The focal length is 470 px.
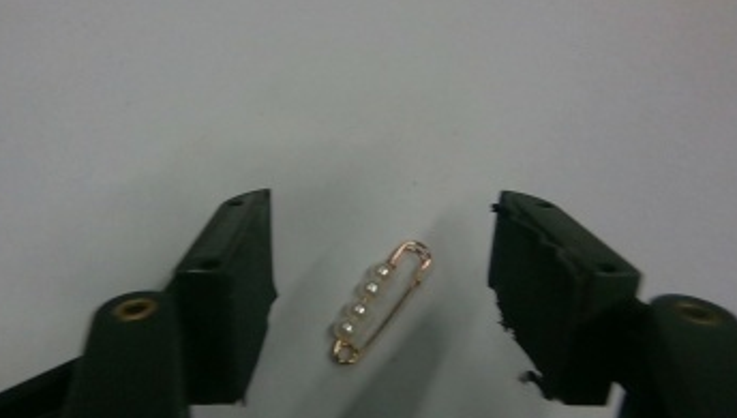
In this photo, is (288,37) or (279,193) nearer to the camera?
(279,193)

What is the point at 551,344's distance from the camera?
7.5 cm

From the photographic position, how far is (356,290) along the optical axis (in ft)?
0.39

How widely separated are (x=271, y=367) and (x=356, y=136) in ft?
0.23

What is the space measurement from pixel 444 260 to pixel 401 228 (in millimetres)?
14

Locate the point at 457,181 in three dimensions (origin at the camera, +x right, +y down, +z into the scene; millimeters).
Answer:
(26, -8, 140)

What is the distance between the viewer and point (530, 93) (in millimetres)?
162

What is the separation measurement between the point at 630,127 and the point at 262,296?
0.452 feet

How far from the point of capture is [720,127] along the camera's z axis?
167 millimetres

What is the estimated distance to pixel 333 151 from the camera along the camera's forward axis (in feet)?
0.45

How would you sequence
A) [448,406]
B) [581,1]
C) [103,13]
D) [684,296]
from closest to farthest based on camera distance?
[684,296], [448,406], [103,13], [581,1]

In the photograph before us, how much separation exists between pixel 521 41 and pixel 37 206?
0.545 ft

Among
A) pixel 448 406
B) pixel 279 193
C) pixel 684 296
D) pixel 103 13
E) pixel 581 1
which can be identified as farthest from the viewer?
pixel 581 1

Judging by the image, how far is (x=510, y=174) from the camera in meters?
0.14

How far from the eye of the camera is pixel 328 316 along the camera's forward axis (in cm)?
11.4

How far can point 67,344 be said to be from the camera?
10.2cm

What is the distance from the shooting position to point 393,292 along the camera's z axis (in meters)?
0.12

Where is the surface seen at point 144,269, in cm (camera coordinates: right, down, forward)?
(-5.6, 1.5, 11.3)

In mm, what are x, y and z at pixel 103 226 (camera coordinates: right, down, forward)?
(-69, 5, 117)

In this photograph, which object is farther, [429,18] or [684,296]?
[429,18]

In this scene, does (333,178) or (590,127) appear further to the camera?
(590,127)

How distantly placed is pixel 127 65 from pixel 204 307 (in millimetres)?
110

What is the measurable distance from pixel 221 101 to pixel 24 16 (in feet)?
0.25
